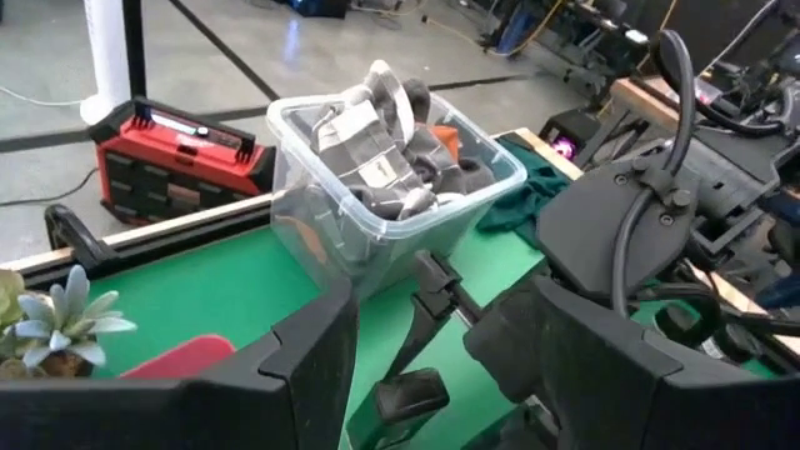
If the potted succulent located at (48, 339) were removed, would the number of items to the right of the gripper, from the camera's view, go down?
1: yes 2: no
2
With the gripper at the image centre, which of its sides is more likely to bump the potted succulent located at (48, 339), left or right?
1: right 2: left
2
